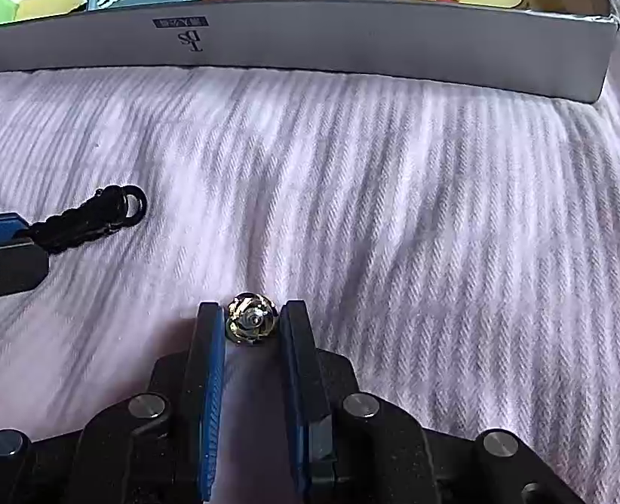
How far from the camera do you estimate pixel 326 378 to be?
91mm

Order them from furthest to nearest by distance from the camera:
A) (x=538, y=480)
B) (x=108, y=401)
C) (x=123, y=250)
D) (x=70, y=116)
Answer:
(x=70, y=116)
(x=123, y=250)
(x=108, y=401)
(x=538, y=480)

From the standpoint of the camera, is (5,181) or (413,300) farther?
(5,181)

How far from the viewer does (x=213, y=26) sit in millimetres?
155

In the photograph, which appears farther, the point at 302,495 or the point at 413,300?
the point at 413,300

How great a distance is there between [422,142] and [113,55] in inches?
5.47

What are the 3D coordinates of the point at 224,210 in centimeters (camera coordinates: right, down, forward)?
(-2.5, -1.2, 13.3)

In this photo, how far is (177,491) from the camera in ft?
0.221

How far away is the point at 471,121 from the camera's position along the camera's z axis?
133 mm

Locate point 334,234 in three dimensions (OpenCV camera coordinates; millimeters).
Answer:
(6, -5, 121)

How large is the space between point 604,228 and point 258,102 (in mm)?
118

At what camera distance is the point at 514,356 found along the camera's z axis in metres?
0.093

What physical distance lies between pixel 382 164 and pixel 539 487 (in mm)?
93

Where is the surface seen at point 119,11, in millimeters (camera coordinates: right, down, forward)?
(-74, -95, 155)

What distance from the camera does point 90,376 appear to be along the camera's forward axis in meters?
0.110

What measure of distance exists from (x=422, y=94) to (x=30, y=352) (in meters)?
0.145

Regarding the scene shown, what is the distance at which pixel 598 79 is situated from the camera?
133 mm

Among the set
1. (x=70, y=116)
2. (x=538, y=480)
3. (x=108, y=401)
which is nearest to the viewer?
(x=538, y=480)

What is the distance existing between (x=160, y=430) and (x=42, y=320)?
69 millimetres

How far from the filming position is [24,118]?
0.562ft

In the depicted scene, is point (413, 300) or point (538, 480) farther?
point (413, 300)

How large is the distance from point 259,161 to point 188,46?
0.067 m

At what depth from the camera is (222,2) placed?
0.145 metres
